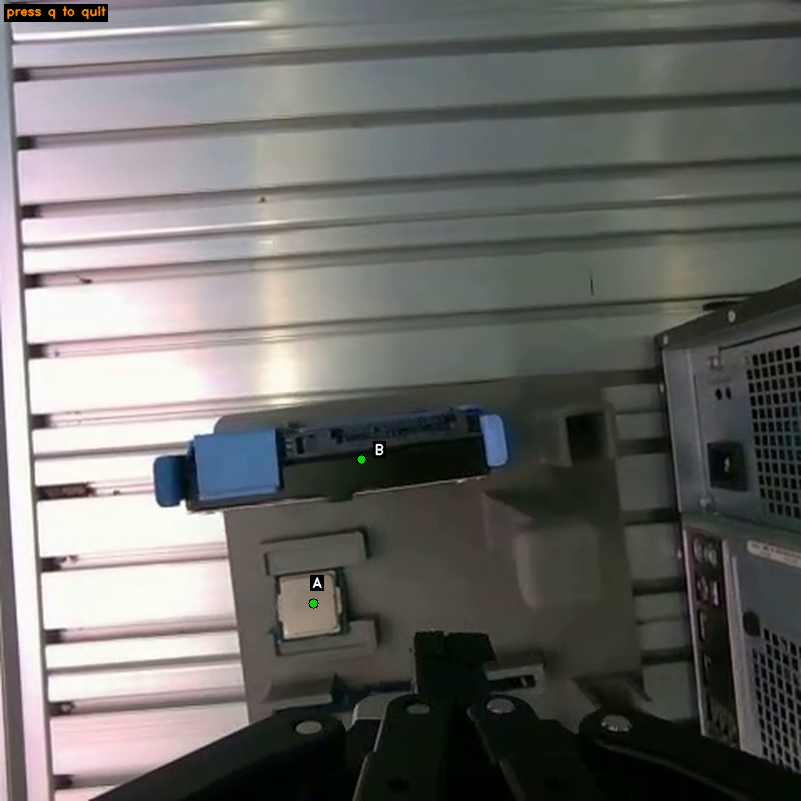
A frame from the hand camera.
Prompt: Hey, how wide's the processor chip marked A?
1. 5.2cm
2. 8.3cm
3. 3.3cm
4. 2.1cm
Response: 3

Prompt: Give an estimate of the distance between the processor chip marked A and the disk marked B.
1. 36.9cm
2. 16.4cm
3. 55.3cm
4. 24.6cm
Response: 2

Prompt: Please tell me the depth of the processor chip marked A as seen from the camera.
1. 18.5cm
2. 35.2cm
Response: 2

